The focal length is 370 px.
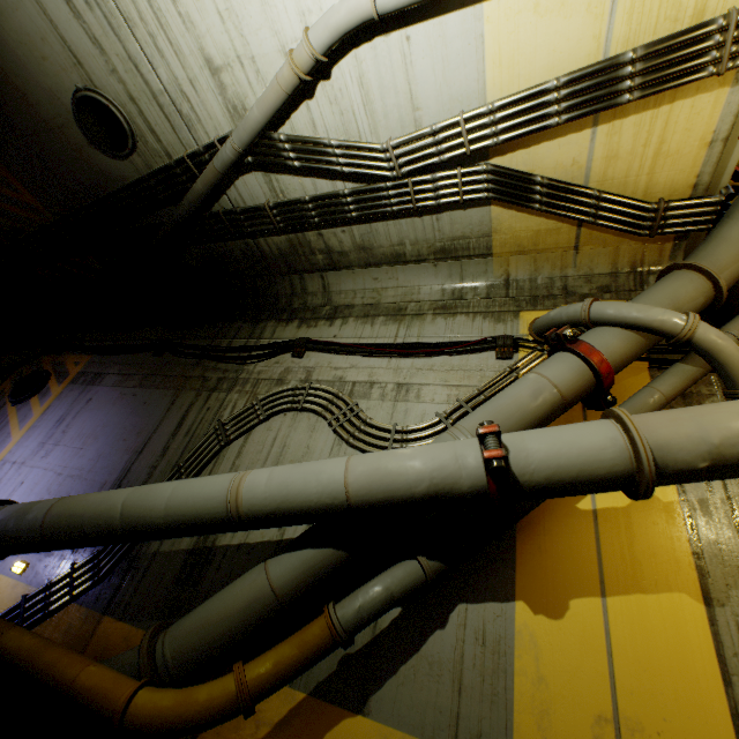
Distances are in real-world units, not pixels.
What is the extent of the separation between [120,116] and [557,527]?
708 centimetres

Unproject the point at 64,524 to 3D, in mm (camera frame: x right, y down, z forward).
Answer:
(-2811, 1429, 3400)

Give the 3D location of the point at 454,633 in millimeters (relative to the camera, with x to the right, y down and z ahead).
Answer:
(704, 2188, 3064)

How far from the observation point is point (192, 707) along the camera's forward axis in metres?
2.41

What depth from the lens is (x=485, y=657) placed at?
2914 millimetres

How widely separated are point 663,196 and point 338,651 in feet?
18.9

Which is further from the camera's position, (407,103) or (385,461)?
(407,103)

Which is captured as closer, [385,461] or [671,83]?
[385,461]

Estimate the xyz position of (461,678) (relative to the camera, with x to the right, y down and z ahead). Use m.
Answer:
(0.71, 2.40, 2.88)

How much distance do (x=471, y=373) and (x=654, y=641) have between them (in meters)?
2.85

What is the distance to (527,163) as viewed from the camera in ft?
13.9

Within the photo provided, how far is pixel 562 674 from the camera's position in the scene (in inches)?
107

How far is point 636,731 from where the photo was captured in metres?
2.46

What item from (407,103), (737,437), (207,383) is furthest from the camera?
(207,383)

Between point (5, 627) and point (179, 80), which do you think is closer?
point (5, 627)

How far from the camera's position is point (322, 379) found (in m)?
5.30

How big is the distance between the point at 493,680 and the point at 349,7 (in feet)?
19.0

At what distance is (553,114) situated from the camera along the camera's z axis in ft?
12.2

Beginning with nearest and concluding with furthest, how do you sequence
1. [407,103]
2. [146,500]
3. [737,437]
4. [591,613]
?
[737,437], [591,613], [146,500], [407,103]

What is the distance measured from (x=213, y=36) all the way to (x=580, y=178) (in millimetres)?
4351

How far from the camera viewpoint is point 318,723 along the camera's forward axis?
9.67 feet

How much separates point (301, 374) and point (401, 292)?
6.74ft

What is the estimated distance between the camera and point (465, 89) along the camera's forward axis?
3834 mm
